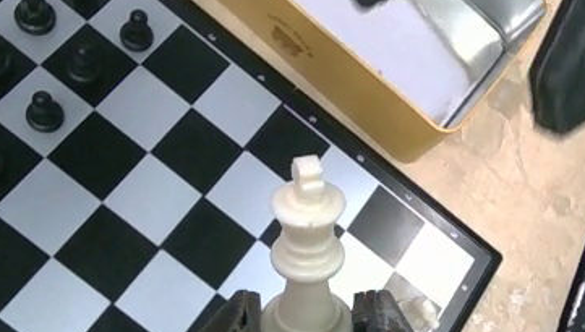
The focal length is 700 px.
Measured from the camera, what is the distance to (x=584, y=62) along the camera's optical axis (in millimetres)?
89

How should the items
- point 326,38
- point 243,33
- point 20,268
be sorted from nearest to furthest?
point 20,268 < point 326,38 < point 243,33

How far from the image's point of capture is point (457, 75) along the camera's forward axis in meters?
0.404

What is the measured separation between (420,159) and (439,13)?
0.093 metres

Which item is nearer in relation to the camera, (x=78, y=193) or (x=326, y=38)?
(x=78, y=193)

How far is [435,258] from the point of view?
35.1 cm

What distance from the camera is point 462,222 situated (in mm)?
363

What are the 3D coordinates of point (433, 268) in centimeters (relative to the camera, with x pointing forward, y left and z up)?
(34.9, -7.2, -5.2)

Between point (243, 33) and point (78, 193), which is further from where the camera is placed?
point (243, 33)

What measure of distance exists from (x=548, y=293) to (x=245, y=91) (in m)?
0.202

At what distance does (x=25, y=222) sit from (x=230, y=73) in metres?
0.118

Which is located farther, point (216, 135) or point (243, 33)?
point (243, 33)

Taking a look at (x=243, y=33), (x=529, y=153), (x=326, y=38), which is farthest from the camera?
(x=529, y=153)

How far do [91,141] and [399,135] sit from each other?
14.9cm

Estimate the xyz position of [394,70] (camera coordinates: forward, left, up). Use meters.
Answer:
(0.393, -0.059, 0.054)

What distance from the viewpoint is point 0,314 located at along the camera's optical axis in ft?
0.960

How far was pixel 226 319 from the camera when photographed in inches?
4.80

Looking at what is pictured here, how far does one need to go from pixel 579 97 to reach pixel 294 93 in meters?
0.270

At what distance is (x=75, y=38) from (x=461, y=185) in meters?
0.214

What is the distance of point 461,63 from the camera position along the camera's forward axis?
0.407m

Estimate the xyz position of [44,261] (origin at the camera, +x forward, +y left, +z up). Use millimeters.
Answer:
(303, 104, -41)

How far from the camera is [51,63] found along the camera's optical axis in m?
0.331

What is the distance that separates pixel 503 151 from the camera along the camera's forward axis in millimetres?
401
